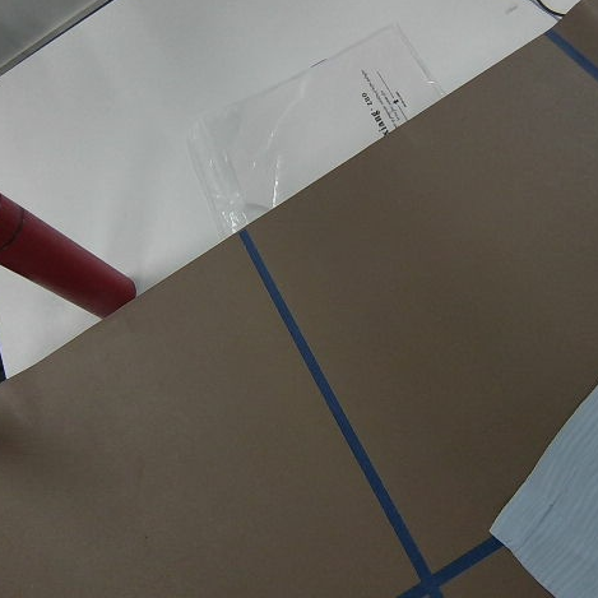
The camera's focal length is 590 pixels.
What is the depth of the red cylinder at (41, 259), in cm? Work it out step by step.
Real size: about 6.1 cm
Edge pixels: (31, 279), (57, 231)
Apparent size = sqrt((57 - 31)^2 + (279 - 231)^2) = 55 px
Depth = focal length * real size / apparent size = 590 * 6.1 / 55 = 65.4 cm
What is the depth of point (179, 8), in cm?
100.4
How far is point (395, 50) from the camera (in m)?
0.834
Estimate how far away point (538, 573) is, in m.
0.447
